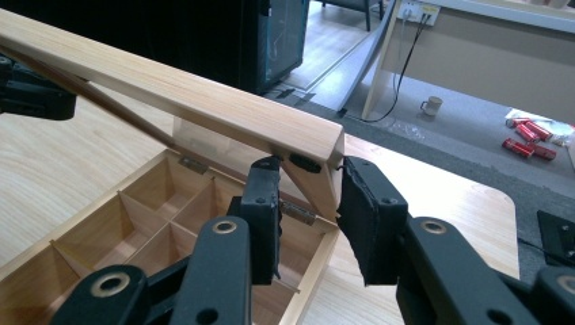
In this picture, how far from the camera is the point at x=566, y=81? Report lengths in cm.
127.6 cm.
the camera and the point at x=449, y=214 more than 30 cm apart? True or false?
True.
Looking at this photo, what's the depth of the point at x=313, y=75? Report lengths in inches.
85.7 in.
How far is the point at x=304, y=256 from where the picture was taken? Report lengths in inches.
12.9 in.
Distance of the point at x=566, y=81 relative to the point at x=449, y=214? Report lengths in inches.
54.1 in.
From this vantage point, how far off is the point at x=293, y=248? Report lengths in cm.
33.0 cm.
